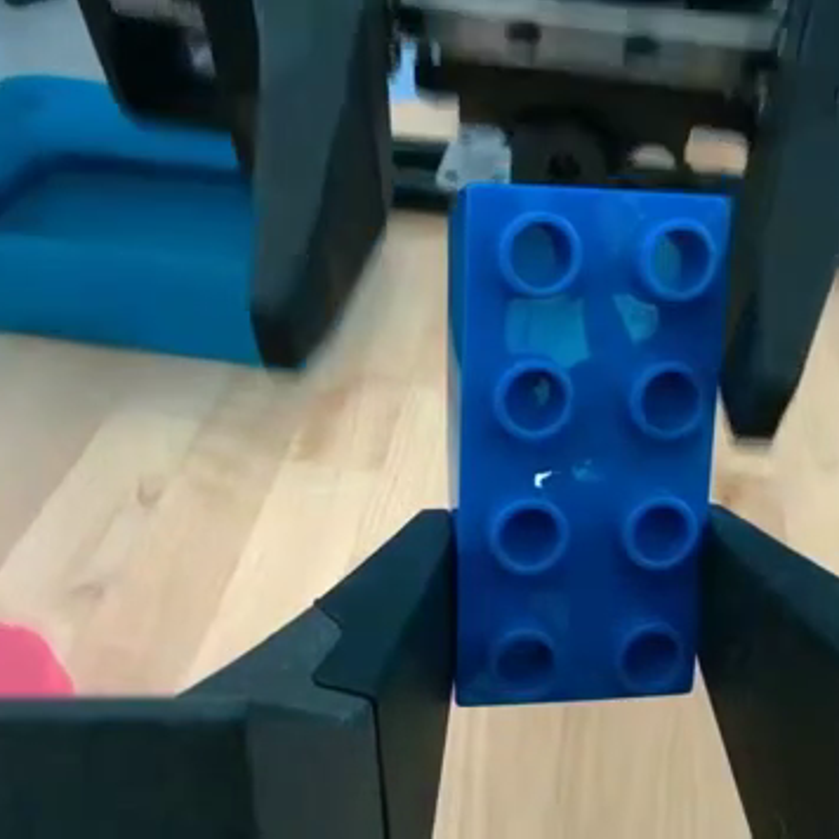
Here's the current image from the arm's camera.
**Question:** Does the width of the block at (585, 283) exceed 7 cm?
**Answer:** No.

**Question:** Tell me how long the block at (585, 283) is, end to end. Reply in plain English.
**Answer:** Looks like 6.5 cm.

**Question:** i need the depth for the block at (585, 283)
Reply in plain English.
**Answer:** It's 9.3 cm away.

